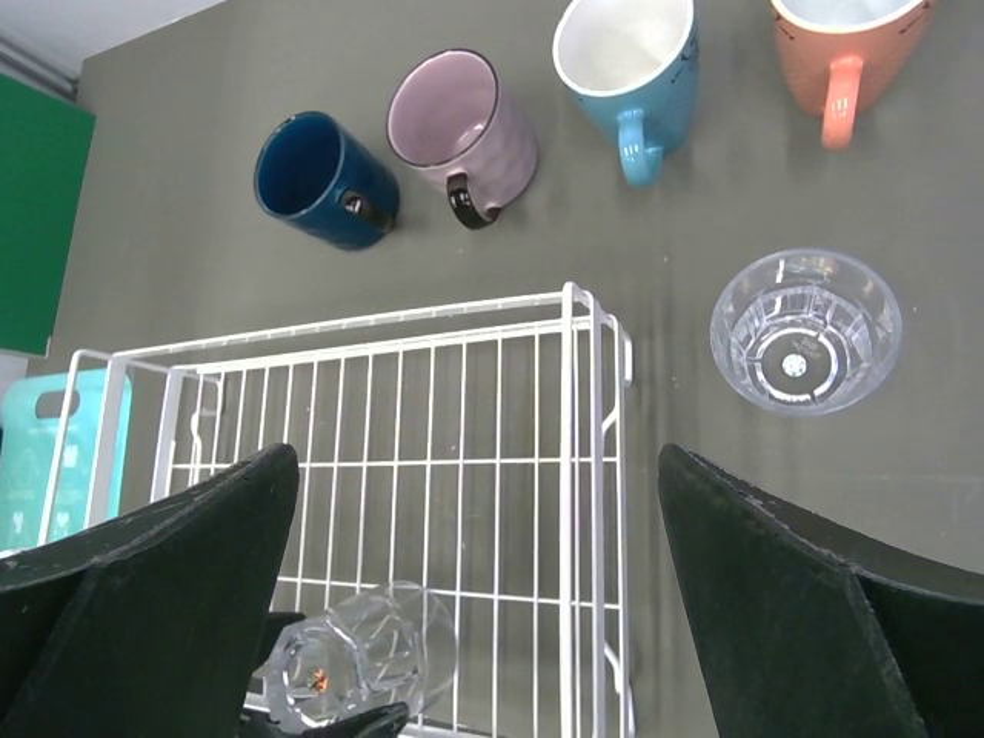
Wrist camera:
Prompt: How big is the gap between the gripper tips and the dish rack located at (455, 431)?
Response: approximately 311 millimeters

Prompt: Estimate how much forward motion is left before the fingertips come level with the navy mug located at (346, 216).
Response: approximately 318 millimeters

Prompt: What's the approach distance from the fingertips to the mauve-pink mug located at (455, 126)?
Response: approximately 386 millimeters

